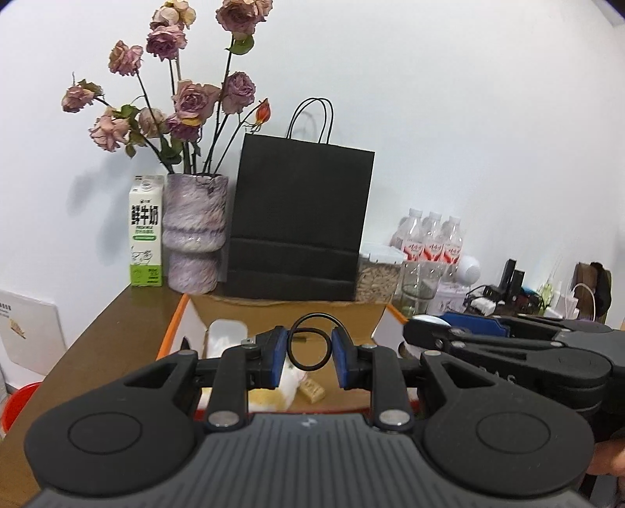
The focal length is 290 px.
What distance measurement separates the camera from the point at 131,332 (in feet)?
1.301

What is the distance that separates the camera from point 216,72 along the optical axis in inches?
21.07

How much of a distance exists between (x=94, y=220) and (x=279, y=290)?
516 mm

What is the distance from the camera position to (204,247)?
532 millimetres

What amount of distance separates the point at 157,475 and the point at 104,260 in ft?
2.556

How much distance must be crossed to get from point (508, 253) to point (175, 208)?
0.927 metres

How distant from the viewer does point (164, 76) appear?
0.516m

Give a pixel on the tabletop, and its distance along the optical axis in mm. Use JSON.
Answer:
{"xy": [113, 332], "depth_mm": 383}

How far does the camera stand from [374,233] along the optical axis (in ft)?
2.297

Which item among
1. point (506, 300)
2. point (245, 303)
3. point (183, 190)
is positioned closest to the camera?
point (245, 303)

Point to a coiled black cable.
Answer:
(309, 348)

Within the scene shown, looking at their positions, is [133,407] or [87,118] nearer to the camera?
[133,407]

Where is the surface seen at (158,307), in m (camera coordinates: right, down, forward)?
(-0.283, 0.086, 0.489)

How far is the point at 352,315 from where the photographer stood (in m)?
0.475

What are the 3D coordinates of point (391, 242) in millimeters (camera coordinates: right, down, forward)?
(202, -47, 707)

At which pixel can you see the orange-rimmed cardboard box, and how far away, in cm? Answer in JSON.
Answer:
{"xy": [176, 324], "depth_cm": 32.7}

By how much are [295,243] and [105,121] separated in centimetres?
41.7

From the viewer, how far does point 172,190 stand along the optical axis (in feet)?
1.627

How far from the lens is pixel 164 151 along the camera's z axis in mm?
467
